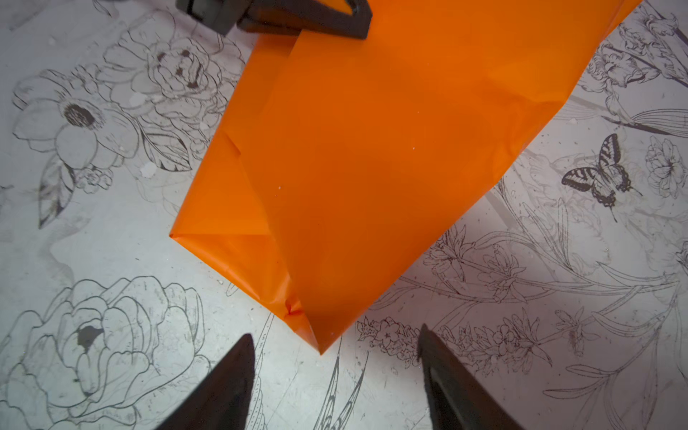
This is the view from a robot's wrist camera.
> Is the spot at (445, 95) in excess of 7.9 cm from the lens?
Yes.
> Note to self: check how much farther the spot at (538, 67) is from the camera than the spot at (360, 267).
4.5 cm.
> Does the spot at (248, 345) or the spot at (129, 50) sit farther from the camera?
The spot at (129, 50).
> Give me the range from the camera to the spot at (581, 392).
20.5 cm.
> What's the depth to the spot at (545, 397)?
20.0 cm.
